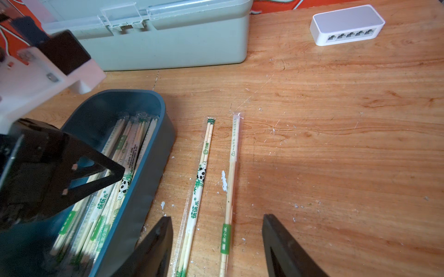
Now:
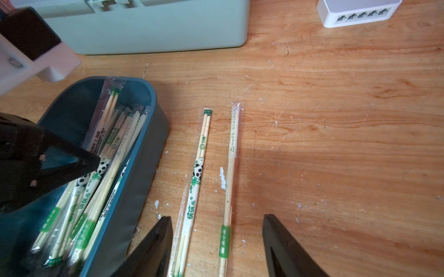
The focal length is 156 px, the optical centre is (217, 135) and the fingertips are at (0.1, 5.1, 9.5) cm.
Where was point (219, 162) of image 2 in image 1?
[221, 166]
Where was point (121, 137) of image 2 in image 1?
[131, 143]
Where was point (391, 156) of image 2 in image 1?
[380, 160]
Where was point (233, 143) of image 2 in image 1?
[234, 148]
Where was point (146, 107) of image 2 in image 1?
[156, 117]
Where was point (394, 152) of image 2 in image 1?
[383, 156]
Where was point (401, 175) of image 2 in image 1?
[390, 178]
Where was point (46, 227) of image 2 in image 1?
[63, 230]
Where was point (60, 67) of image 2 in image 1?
[88, 81]
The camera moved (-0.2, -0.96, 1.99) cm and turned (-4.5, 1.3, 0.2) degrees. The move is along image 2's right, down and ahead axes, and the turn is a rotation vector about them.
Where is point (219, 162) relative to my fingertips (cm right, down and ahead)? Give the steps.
Same point in image 1: (221, 166)
Lens distortion: small
Corrected for the turn = (221, 166) rotated by (4.5, -1.3, -0.2) degrees = (218, 153)
Disparity in y = 153 - 162 = -9 px, too small to triangulate
Estimated depth ~ 21.1 cm
Right of the camera ~ 0.3 cm
Down from the camera ~ 3.5 cm
Offset = (right, down, depth) - fingertips = (0.3, 3.5, 21.1) - (0.1, 5.1, 9.5) = (0.2, -1.6, 11.6) cm
Between the fingers? no
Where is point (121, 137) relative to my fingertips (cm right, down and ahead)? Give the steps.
Same point in image 1: (131, 143)
Lens distortion: small
Corrected for the turn = (131, 143) rotated by (4.5, -1.3, -0.2) degrees = (126, 131)
Disparity in y = 131 - 137 = -6 px, too small to triangulate
Estimated depth ~ 24.8 cm
Right of the camera = (x - centre x) * depth / focal length = (121 - 217) * 24.8 / 156 = -15.3 cm
Down from the camera = (y - centre y) * depth / focal length = (137 - 135) * 24.8 / 156 = 0.3 cm
Offset = (right, down, depth) - fingertips = (-15.3, 0.3, 24.8) - (0.1, 5.1, 9.5) = (-15.4, -4.8, 15.3) cm
Between the fingers? no
